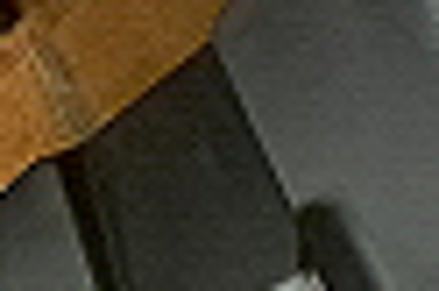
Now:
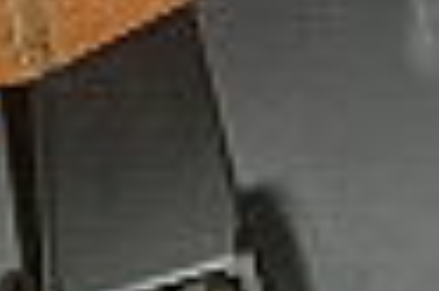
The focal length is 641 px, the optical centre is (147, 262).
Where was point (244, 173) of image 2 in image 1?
[294, 194]
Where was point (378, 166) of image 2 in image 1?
[424, 161]
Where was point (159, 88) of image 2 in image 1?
[199, 127]
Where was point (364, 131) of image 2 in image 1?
[403, 130]
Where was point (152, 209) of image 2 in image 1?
[215, 243]
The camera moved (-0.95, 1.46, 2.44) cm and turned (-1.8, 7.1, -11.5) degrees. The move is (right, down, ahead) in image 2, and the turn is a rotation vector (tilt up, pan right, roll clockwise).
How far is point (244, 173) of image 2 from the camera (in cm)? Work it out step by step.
Match in image 1: (294, 194)
Lens distortion: small
With the camera's turn undone = (294, 194) rotated by (1.8, -7.1, 11.5) degrees = (225, 198)
Parallax in y = 198 - 173 = 25 px
Pixels from centre = 198 - 262 = -64 px
Depth = (focal length * move down - pixels from centre * move ahead) / parallax = (641 * 1.46 - (-64) * 2.44) / 25 = (935.86 - (-156.16)) / 25 = 1092.02 / 25 = 43.7 cm
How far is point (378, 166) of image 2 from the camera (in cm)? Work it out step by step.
Match in image 1: (424, 161)
Lens distortion: small
With the camera's turn undone = (424, 161) rotated by (1.8, -7.1, 11.5) degrees = (351, 193)
Parallax in x = 351 - 378 = -27 px
Pixels from centre = 351 - 147 = 204 px
Depth = (focal length * move right - pixels from centre * move ahead) / parallax = (641 * (-0.95) - 204 * 2.44) / (-27) = (-608.95 - 497.76) / (-27) = -1106.71 / (-27) = 41.0 cm
